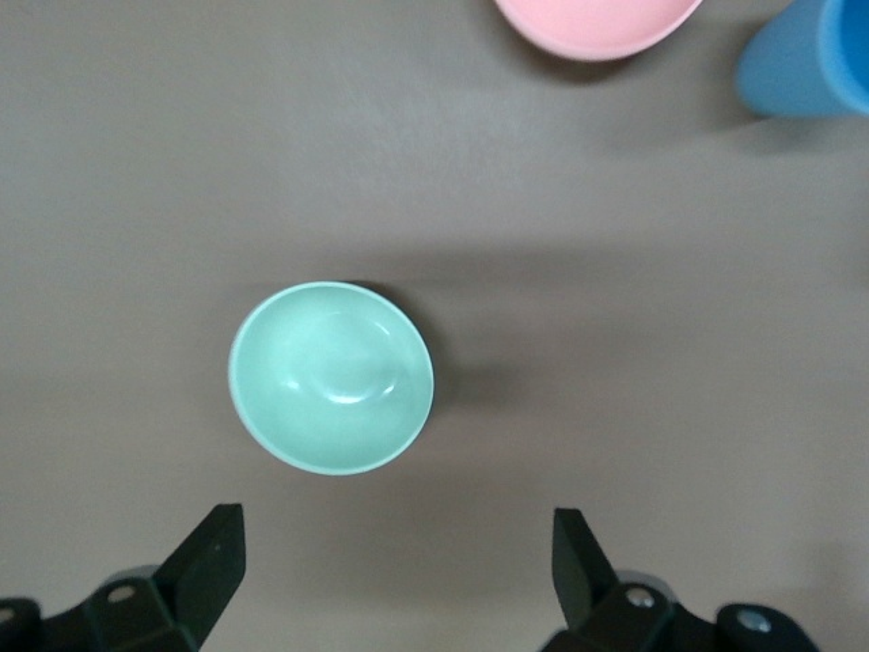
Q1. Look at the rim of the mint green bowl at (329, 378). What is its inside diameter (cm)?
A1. Roughly 12.4 cm

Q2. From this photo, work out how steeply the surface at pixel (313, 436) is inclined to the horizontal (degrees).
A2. Roughly 59 degrees

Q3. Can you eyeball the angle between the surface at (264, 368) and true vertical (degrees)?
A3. Roughly 40 degrees

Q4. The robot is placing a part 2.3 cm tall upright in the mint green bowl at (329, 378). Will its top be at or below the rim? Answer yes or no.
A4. Yes

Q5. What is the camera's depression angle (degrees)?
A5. Roughly 75 degrees

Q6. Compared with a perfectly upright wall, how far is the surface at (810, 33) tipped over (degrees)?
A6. Roughly 5 degrees

